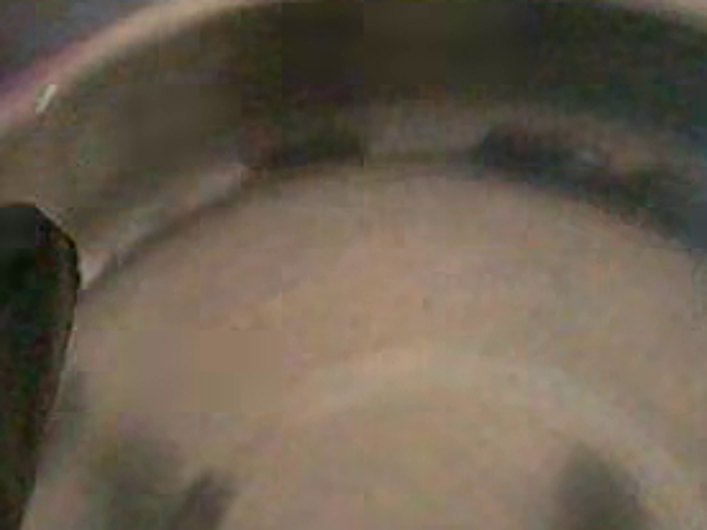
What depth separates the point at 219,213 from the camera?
13.7cm

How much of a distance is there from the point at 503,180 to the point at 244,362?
4.1 centimetres

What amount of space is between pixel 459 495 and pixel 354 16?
0.061m

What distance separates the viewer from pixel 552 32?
136mm

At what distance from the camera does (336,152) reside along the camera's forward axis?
0.138 m

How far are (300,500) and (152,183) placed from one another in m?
0.044

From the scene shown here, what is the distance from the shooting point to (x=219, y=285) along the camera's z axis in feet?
0.441

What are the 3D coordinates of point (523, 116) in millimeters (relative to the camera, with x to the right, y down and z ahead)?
(22, -20, 138)

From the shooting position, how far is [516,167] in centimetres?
13.8

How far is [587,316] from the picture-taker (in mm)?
134

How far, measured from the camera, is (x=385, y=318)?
0.130m

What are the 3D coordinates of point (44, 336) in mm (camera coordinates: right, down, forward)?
(-26, 6, 89)

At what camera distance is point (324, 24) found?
0.134 meters

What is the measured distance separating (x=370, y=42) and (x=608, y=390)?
0.053 m

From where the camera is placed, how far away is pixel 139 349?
0.431 feet

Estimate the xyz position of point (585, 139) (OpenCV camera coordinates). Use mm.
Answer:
(30, -17, 140)
